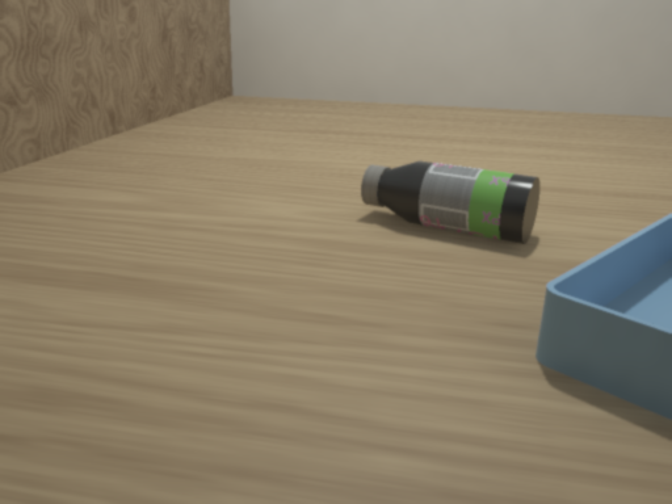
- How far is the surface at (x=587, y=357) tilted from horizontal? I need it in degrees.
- 90°
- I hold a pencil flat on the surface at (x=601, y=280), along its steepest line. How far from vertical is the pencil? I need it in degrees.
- 0°
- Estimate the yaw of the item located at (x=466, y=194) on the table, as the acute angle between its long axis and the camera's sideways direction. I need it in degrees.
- 29°
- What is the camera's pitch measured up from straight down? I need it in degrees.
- 69°
